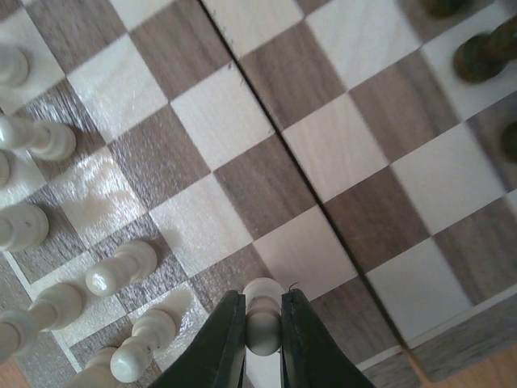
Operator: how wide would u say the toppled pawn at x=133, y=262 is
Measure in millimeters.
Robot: ~11 mm
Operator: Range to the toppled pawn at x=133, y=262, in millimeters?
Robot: ~112 mm
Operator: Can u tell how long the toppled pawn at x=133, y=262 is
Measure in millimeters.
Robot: ~26 mm
